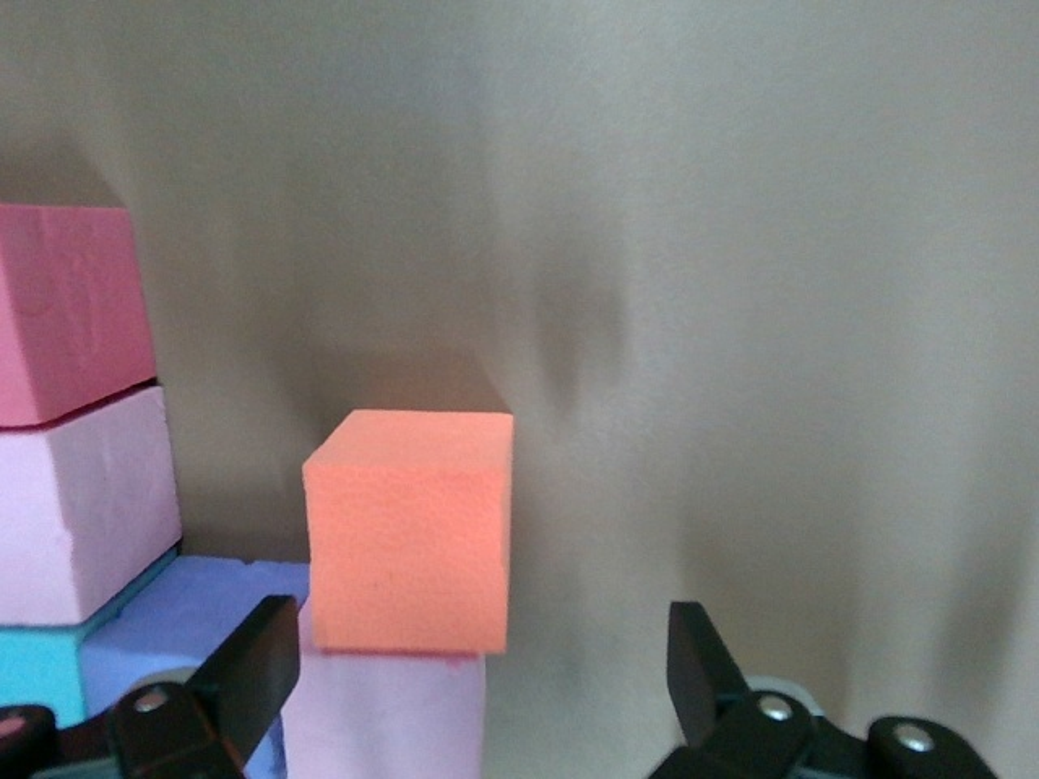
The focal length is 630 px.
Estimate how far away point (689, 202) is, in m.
0.21
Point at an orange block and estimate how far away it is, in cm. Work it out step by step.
Location: (409, 487)
Endpoints: (309, 530), (509, 533)
Span in the image = √((509 − 309)² + (533 − 530)²) = 200 px
Actual span ≈ 5.4 cm
Distance = focal length × actual span ÷ span in the image = 630 × 5.4 ÷ 200 = 17.0 cm
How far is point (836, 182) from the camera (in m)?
0.21
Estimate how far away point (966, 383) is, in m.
0.23
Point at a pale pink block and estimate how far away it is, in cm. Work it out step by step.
Location: (88, 495)
Endpoints: (90, 413), (90, 614)
Span in the image = 614 − 413 = 201 px
Actual span ≈ 6.2 cm
Distance = focal length × actual span ÷ span in the image = 630 × 6.2 ÷ 201 = 19.4 cm
